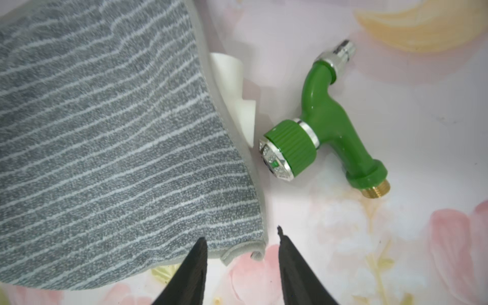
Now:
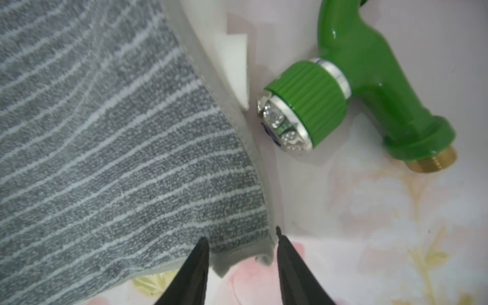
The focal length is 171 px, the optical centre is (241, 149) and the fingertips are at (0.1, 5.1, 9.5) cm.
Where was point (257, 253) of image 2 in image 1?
[253, 249]
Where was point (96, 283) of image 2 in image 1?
[128, 268]
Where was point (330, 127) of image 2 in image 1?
[305, 165]
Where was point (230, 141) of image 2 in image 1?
[239, 168]
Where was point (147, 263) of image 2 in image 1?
[167, 255]
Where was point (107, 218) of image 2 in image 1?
[140, 218]
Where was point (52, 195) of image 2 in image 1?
[98, 197]
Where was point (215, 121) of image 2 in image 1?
[231, 155]
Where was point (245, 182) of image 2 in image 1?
[248, 196]
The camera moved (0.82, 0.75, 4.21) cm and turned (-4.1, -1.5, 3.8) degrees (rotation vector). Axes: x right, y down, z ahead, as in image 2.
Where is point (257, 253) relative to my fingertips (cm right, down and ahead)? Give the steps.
Same point in image 1: (253, 249)
Lens distortion: small
Corrected for the turn = (253, 249) rotated by (4.1, 1.5, -3.8) degrees = (263, 232)
Shift in y = 232 − 253 = -21 px
Pixels from centre = 232 − 149 = 83 px
Depth = (focal length × move down − pixels from centre × move ahead) ÷ shift = (171 × 0.75 − 83 × 4.21) ÷ (-21) = (128.25 − 349.43) ÷ (-21) = -221.18 ÷ (-21) = 10.5 cm
Right of the camera ≈ 1.0 cm
Down from the camera ≈ 5.9 cm
From the fingertips = (right, down, depth) − fingertips = (1.0, 5.9, 10.5) − (0.1, 5.1, 9.5) = (0.9, 0.8, 1.0) cm
Between the fingers? maybe
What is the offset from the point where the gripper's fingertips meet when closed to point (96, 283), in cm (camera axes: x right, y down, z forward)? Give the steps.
Same point in image 1: (128, 268)
Lens distortion: small
Corrected for the turn = (128, 268) rotated by (4.1, 1.5, -3.8) degrees = (146, 256)
Shift in x = 146 − 96 = 50 px
Pixels from centre = 146 − 241 = -95 px
Depth = (focal length × move right − pixels from centre × move ahead) ÷ shift = (171 × 0.82 − (-95) × 4.21) ÷ 50 = (140.22 − (-399.95)) ÷ 50 = 540.17 ÷ 50 = 10.8 cm
Right of the camera ≈ -9.2 cm
Down from the camera ≈ 7.9 cm
From the fingertips = (right, down, depth) − fingertips = (-9.2, 7.9, 10.8) − (0.1, 5.1, 9.5) = (-9.3, 2.8, 1.3) cm
Between the fingers? no
